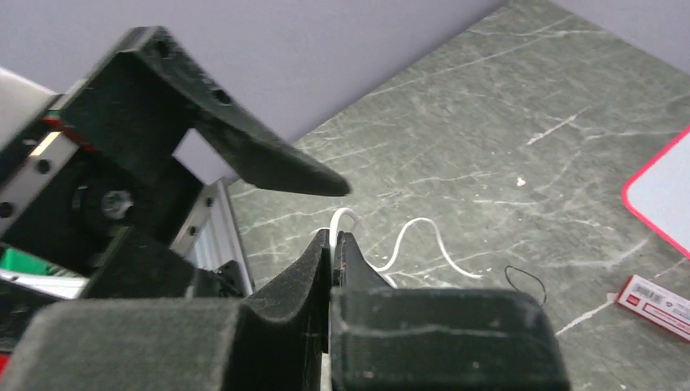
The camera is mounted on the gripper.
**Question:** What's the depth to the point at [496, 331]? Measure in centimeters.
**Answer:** 3.1 centimeters

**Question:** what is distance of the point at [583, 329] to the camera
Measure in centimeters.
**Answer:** 39.5 centimeters

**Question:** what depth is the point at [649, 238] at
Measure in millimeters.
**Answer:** 412 millimeters

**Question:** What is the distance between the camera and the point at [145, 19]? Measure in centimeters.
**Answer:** 46.6 centimeters

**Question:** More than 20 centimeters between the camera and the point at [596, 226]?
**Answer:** yes

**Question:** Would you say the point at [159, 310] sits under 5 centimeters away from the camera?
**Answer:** yes

